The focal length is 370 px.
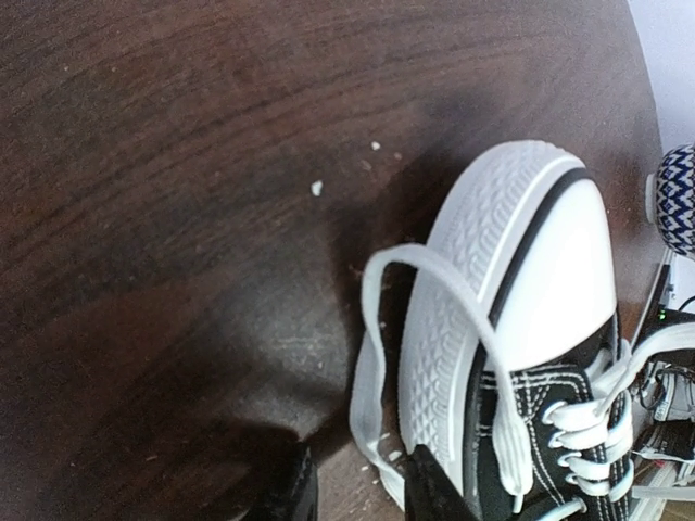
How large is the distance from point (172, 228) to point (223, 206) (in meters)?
0.012

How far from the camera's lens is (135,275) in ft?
0.217

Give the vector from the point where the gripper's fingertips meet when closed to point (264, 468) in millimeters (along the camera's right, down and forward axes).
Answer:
(-26, 1, -5)

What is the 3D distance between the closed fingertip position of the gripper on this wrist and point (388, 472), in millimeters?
24

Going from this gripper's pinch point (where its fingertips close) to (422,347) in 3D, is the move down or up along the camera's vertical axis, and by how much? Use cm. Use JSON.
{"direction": "up", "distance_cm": 3.3}

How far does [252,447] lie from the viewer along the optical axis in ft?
0.281

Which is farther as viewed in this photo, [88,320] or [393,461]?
[393,461]

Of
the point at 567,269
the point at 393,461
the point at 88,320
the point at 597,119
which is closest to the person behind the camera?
the point at 88,320

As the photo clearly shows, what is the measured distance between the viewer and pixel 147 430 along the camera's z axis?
0.229 feet

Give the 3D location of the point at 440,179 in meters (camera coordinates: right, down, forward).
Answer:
(0.026, -0.029, 0.110)

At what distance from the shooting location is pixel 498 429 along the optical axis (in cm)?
9.0

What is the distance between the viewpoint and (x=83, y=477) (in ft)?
0.199

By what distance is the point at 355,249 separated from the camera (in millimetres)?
96

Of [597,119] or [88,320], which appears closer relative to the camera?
[88,320]

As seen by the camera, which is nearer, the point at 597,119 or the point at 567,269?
the point at 567,269

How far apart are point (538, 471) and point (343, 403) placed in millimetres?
73

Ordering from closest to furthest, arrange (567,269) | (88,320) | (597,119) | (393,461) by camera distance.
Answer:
(88,320), (567,269), (393,461), (597,119)

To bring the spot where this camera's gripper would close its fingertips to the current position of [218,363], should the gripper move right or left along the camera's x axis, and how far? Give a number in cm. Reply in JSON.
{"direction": "left", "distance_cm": 3.3}

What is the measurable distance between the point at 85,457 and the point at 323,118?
10.1 cm

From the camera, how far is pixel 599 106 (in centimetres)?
18.7

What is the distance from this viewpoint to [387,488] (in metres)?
0.114

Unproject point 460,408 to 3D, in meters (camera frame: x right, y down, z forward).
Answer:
(0.027, 0.036, 0.089)

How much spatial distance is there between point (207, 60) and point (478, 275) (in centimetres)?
8.0

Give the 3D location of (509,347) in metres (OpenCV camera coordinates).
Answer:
(0.038, 0.019, 0.084)

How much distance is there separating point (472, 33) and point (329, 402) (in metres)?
0.136

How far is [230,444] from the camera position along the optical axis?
82mm

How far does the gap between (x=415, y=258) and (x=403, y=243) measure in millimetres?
15
